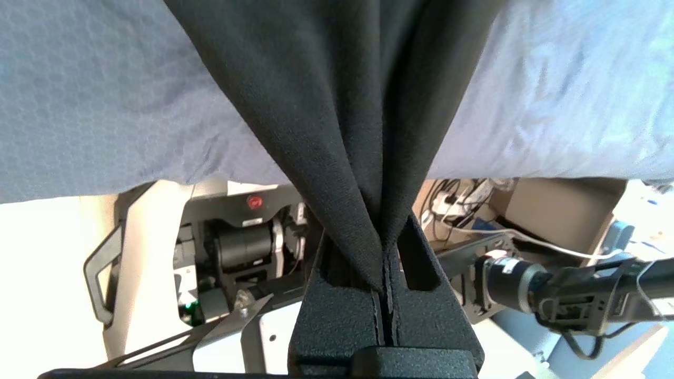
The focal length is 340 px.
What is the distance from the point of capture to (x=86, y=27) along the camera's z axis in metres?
0.185

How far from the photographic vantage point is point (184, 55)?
0.214 meters

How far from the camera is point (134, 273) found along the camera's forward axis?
59.8 cm

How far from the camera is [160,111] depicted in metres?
0.224

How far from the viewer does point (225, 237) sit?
703 mm

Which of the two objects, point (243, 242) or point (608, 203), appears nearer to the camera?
point (243, 242)

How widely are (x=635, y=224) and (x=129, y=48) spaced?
1375 mm

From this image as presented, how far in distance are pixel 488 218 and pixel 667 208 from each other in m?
0.580

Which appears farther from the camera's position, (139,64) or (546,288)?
(546,288)

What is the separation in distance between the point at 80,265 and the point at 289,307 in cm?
40.9

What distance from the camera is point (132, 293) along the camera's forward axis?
0.610 metres

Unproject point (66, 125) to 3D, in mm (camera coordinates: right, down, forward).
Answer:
(-163, -41, 205)

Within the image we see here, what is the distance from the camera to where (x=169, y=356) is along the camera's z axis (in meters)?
0.333

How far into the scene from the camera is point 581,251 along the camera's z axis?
114.9 centimetres

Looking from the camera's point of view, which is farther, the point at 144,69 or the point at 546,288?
the point at 546,288

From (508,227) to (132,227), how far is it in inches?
54.35

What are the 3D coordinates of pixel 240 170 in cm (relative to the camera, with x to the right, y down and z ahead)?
(-8.5, -2.0, 30.2)

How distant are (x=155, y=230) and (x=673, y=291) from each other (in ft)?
2.326

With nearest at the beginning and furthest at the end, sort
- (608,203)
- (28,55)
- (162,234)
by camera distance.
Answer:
(28,55) < (162,234) < (608,203)

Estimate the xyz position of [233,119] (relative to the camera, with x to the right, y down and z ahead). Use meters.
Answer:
(-0.078, -0.056, 0.258)

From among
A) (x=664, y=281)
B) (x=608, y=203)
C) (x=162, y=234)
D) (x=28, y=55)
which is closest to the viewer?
(x=28, y=55)

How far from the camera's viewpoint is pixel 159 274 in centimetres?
61.5

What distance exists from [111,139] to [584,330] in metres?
0.558
